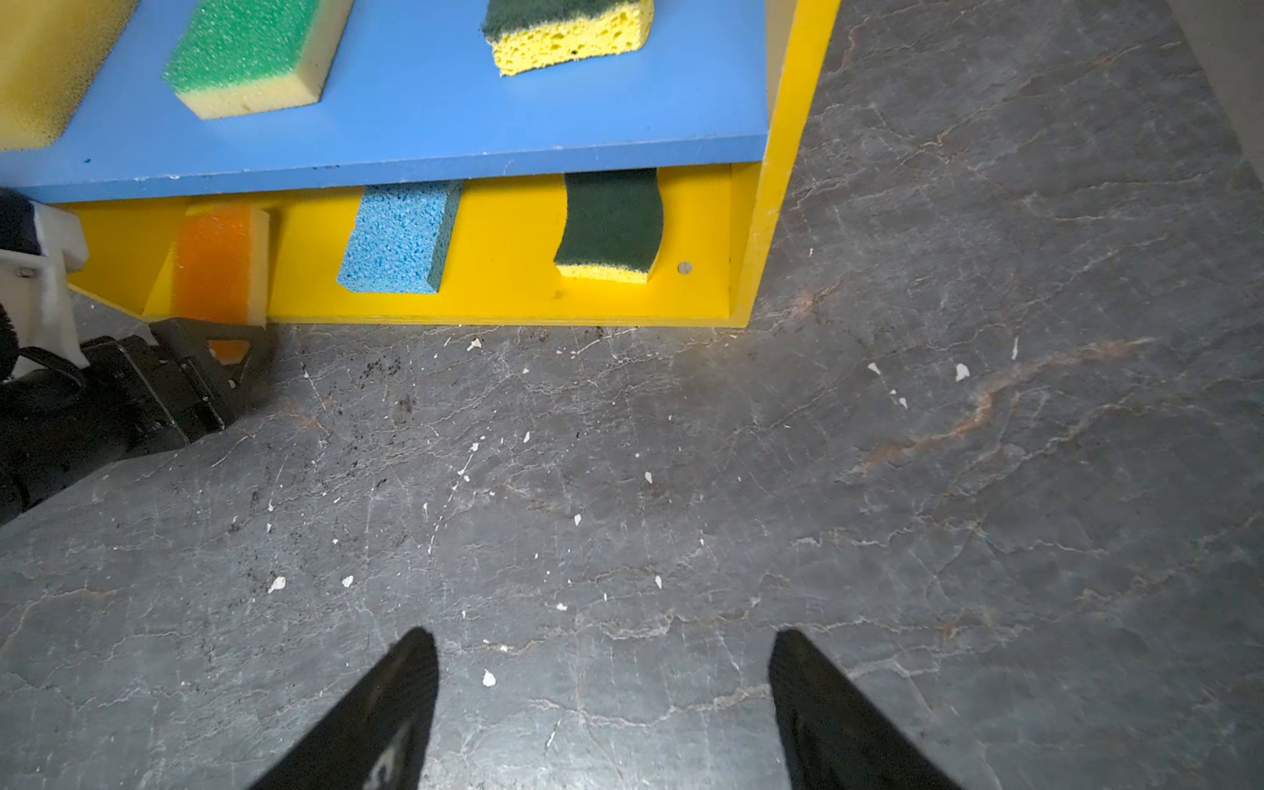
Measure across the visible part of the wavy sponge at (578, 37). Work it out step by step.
Actual span: about 6.4 cm
Opposite edges: (486, 37), (647, 37)
Apparent span = 647 - 486 = 161 px
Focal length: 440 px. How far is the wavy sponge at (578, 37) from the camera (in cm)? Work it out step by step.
Depth = focal length * actual span / apparent span = 440 * 6.4 / 161 = 17.5 cm
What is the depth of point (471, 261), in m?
0.335
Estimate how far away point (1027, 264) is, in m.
0.277
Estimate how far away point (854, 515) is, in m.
0.250
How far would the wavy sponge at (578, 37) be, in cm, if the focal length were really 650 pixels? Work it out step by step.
Depth = focal length * actual span / apparent span = 650 * 6.4 / 161 = 25.8 cm
